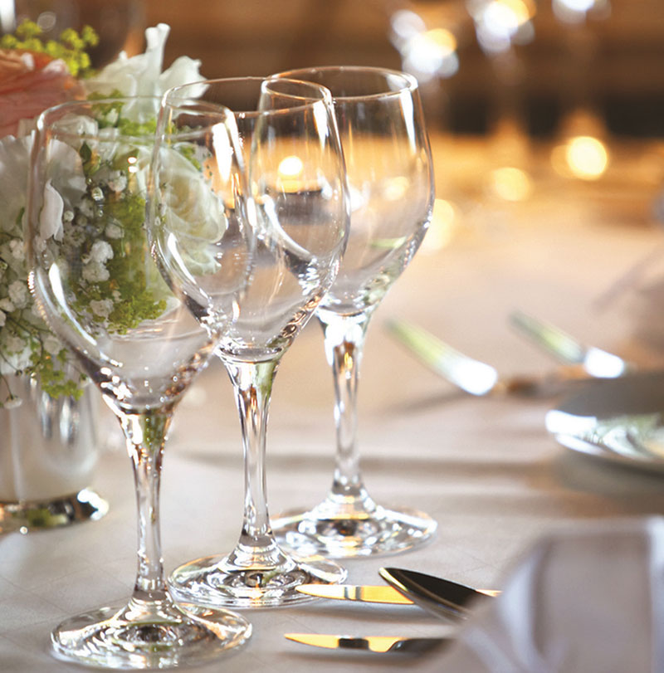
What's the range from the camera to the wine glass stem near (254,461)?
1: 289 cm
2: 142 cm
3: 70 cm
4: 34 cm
3
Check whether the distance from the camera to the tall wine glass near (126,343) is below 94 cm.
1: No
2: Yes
2
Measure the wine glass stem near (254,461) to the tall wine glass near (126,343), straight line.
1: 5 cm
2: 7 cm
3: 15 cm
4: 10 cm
4
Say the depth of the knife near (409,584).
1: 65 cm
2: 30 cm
1
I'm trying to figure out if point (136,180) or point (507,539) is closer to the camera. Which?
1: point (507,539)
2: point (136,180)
2
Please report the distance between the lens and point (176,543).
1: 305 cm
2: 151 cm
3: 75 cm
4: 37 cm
3
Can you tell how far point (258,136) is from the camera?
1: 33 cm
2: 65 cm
2
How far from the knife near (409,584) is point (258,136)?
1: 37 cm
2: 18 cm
2
